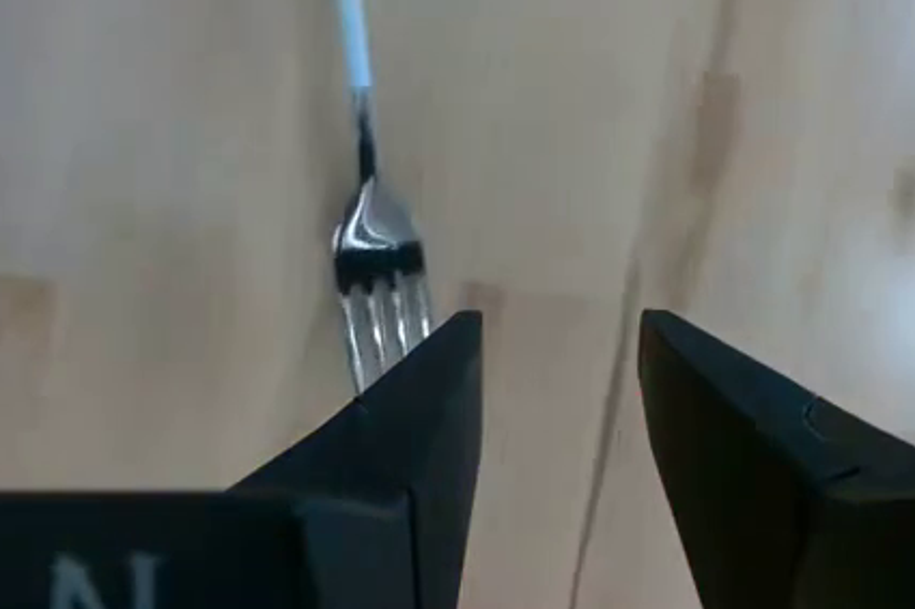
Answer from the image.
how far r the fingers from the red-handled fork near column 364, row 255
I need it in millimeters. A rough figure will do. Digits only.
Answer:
74
